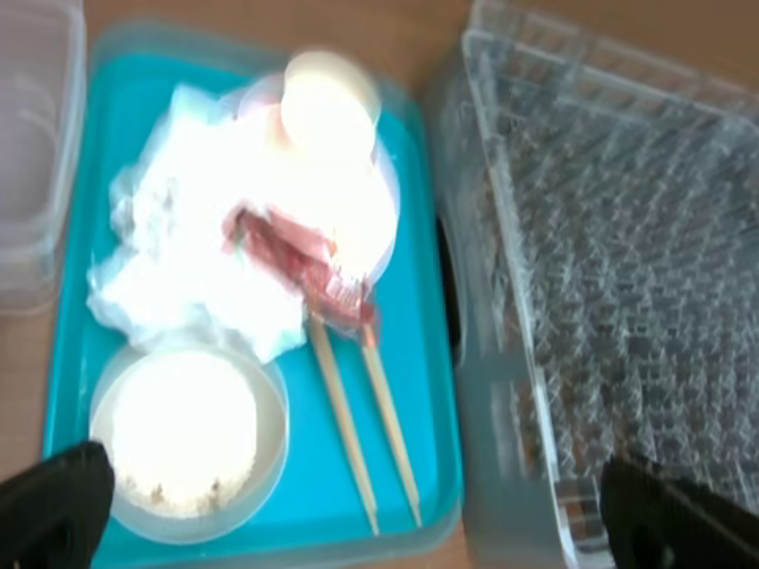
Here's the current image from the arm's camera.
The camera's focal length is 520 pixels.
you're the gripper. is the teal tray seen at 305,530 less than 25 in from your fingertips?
Yes

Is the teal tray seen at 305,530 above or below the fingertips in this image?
Below

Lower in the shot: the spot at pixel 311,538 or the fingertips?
The spot at pixel 311,538

